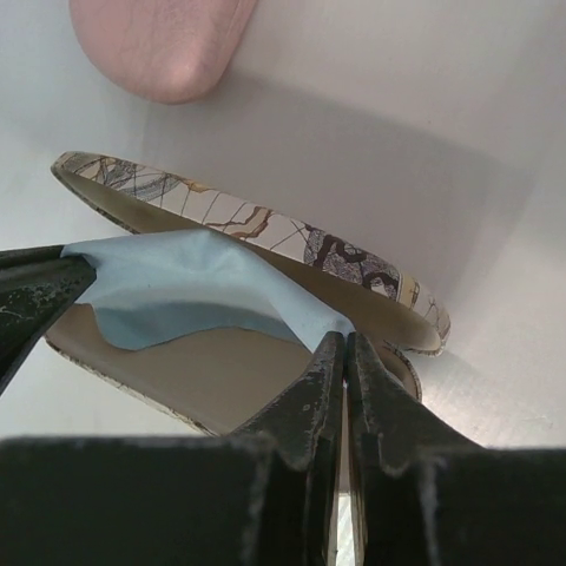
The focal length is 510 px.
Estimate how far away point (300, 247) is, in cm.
15.3
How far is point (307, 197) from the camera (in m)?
0.205
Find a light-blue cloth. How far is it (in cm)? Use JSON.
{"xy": [182, 283], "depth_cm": 18.2}
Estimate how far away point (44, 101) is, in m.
0.244
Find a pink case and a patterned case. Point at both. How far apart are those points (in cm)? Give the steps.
Pink case: pixel (157, 44), depth: about 17.8 cm
Patterned case: pixel (219, 211), depth: about 16.1 cm
Difference in the image plane: about 6.7 cm
Depth difference = 17.8 - 16.1 = 1.7 cm
Distance = sqrt(difference in the image plane^2 + depth difference^2) = sqrt(6.7^2 + 1.7^2) = 6.9 cm
